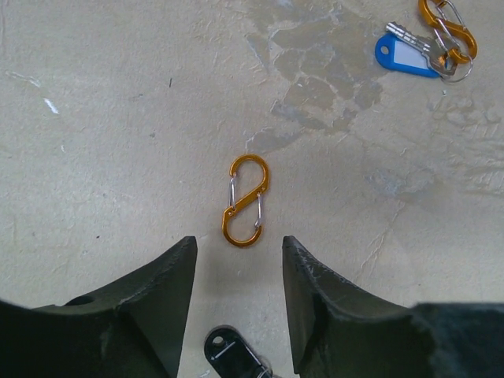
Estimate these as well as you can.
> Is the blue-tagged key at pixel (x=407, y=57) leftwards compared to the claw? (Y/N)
N
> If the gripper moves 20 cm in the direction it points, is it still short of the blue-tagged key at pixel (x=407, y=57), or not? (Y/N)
N
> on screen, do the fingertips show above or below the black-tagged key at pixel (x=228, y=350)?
The fingertips appear above the black-tagged key at pixel (x=228, y=350) in the picture.
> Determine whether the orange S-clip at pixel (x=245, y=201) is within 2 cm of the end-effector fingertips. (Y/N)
N
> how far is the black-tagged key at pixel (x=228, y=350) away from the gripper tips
The fingertips are 69 mm from the black-tagged key at pixel (x=228, y=350).
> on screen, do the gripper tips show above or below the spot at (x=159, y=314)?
The gripper tips appear above the spot at (x=159, y=314) in the image.
